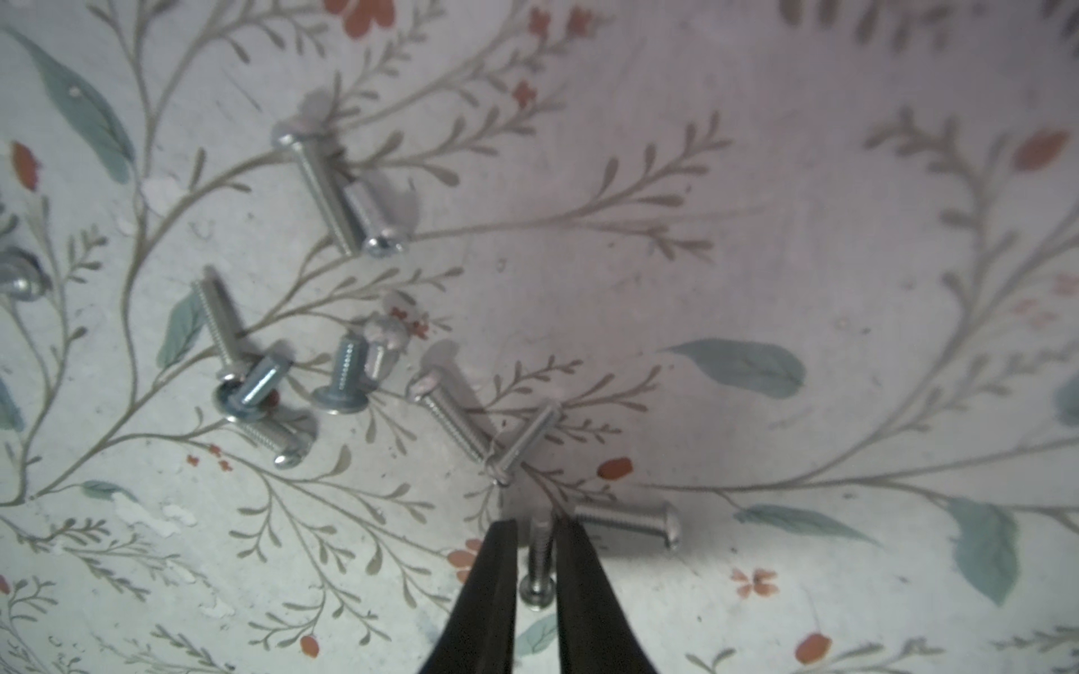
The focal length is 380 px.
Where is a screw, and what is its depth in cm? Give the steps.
Position in the image: (500, 467)
Endpoints: (492, 479), (552, 400)
Span in pixels = √((552 - 492)² + (479 - 400)²) = 99 px
Physical span ≈ 2.4 cm
Depth = focal length × physical span / span in pixels = 380 × 2.4 / 99 = 9.2 cm
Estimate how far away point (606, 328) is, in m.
0.078
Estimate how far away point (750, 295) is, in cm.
7.2
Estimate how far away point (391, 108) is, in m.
0.071
